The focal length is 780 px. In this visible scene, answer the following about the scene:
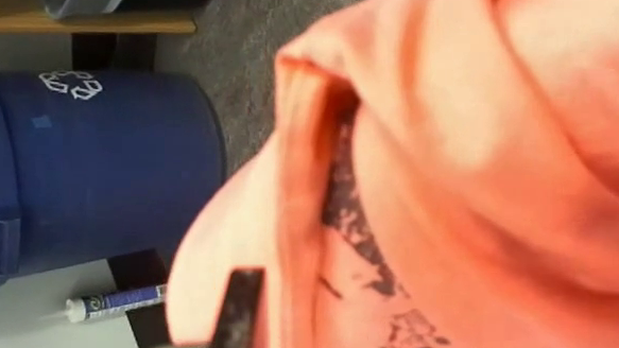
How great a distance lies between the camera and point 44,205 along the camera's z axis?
70.81 inches

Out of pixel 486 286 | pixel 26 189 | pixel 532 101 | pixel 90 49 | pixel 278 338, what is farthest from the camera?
pixel 90 49

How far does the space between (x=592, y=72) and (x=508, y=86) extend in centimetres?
1.3

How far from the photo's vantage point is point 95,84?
6.323 feet

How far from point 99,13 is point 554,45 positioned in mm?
1760

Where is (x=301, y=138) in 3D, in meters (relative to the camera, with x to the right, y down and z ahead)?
(-0.002, -0.007, 0.158)

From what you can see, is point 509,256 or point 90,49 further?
point 90,49

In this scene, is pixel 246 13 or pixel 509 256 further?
pixel 246 13

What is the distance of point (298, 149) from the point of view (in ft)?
0.522

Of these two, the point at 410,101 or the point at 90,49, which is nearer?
the point at 410,101

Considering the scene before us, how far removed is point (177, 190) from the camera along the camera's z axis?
198.4 cm

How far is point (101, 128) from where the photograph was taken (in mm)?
1866

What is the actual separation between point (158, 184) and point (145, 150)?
0.302 ft

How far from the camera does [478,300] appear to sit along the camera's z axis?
0.490ft

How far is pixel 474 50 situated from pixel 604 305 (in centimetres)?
5.5

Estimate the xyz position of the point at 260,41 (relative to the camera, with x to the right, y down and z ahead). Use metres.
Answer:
(-0.112, -0.305, 1.812)

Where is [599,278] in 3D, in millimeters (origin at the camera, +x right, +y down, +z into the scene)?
(51, 19, 137)

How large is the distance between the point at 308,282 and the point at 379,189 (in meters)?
0.041

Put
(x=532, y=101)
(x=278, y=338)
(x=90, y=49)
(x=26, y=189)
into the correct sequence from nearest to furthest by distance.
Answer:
(x=532, y=101)
(x=278, y=338)
(x=26, y=189)
(x=90, y=49)

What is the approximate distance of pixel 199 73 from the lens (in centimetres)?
204.1

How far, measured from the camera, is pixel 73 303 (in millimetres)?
2321

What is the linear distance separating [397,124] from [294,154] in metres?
0.031

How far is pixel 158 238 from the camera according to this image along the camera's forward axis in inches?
82.01
